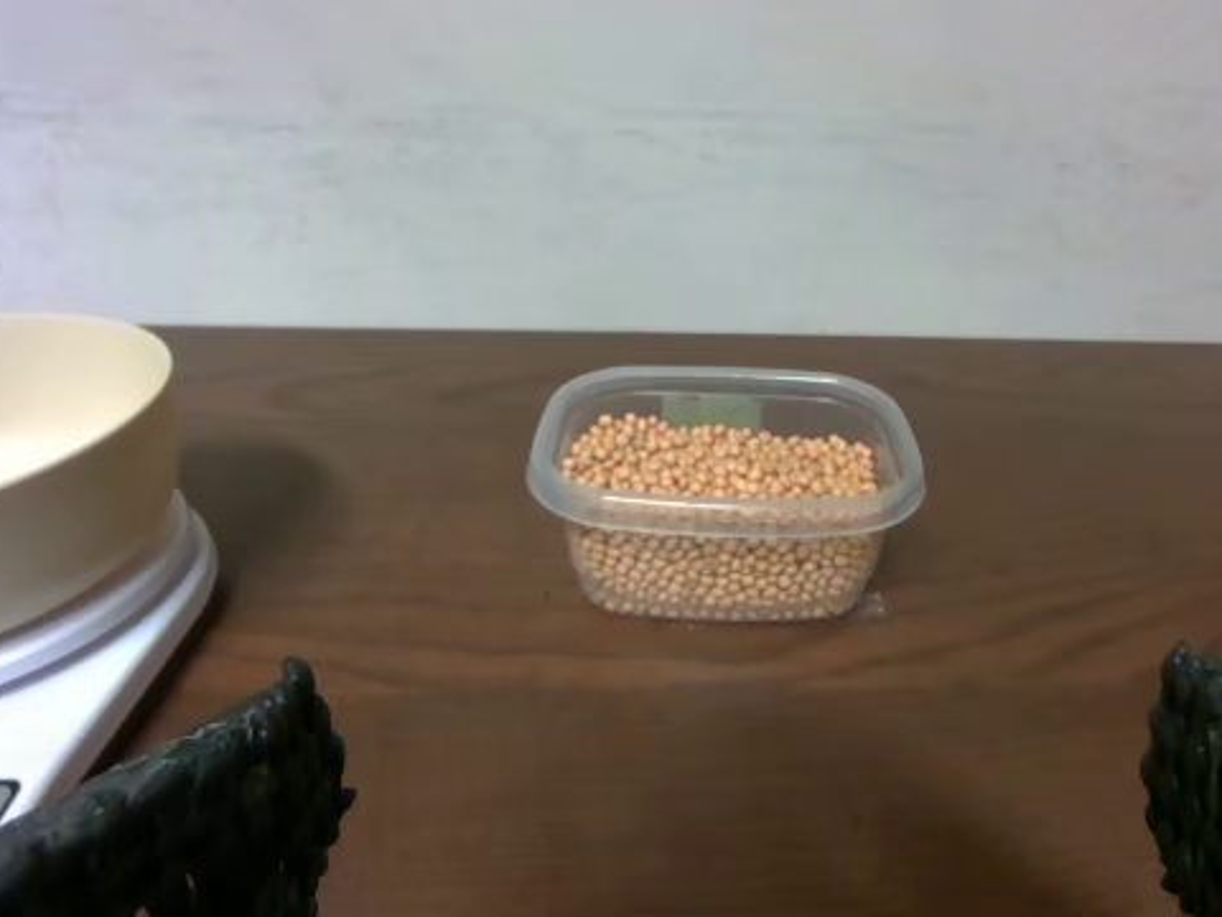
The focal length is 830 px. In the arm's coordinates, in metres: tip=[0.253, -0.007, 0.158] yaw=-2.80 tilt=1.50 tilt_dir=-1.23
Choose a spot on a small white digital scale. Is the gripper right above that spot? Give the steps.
Small white digital scale: pixel (31, 696)
Spot straight below the gripper: below the image
Offset right in the image ≈ -0.231 m
Offset up in the image ≈ 0.134 m
Image right, in the arm's axes = (cos(yaw), sin(yaw)) = (cos(-2.80), sin(-2.80)) = (-0.942, -0.335)
Image up, in the arm's axes = (-sin(yaw), cos(yaw)) = (0.335, -0.942)
Move = offset right × image right + offset up × image up = -0.231 × (-0.942, -0.335) + 0.134 × (0.335, -0.942) = (0.262, -0.049) m
New position = tip + move = (0.253, -0.007) + (0.262, -0.049) = (0.515, -0.056) m
Distance to move = √(0.262² + (-0.049)²) = 0.267 m
Lined up (within 0.02 m)? 0.267 ≥ 0.02, so no
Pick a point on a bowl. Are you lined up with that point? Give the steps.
Bowl: pixel (49, 416)
Spot straight below the gripper: below the image
Offset right in the image ≈ -0.287 m
Offset up in the image ≈ 0.243 m
Image right, in the arm's axes = (cos(yaw), sin(yaw)) = (cos(-2.80), sin(-2.80)) = (-0.942, -0.335)
Image up, in the arm's axes = (-sin(yaw), cos(yaw)) = (0.335, -0.942)
Move = offset right × image right + offset up × image up = -0.287 × (-0.942, -0.335) + 0.243 × (0.335, -0.942) = (0.352, -0.133) m
New position = tip + move = (0.253, -0.007) + (0.352, -0.133) = (0.605, -0.140) m
Distance to move = √(0.352² + (-0.133)²) = 0.376 m
Lined up (within 0.02 m)? 0.376 ≥ 0.02, so no
